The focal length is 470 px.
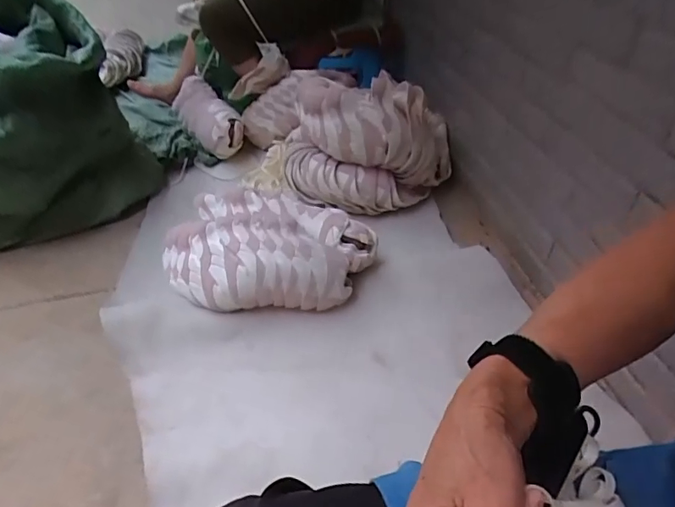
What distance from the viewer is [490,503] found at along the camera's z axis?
0.720 ft

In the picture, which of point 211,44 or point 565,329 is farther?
point 211,44

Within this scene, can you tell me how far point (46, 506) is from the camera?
728mm

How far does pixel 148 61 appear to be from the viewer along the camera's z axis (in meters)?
2.422

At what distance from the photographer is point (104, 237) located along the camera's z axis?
4.114 feet

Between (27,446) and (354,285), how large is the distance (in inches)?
25.93

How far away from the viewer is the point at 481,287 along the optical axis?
1.067 meters

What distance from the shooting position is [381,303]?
1.032m

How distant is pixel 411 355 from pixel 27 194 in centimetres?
97.3

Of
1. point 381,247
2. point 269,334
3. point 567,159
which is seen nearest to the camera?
point 567,159

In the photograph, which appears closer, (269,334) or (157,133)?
(269,334)

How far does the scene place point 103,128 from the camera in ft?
4.044

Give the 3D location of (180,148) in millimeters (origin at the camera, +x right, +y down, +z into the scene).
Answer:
(-500, -334, 1514)

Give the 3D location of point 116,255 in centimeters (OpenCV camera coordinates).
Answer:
(-56.9, 0.5, 122.4)

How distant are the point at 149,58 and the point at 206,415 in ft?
7.214

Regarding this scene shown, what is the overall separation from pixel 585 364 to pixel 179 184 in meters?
1.357

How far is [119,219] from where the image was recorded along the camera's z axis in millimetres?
1276

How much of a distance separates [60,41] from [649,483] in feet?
4.793

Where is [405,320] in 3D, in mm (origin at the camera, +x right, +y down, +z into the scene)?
(143, 141, 1004)

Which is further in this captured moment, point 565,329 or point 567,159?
point 567,159

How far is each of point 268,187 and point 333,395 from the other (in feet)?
2.373

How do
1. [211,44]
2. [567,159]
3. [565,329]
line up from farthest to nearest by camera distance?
[211,44] → [567,159] → [565,329]

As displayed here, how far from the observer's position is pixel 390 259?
1.113 meters
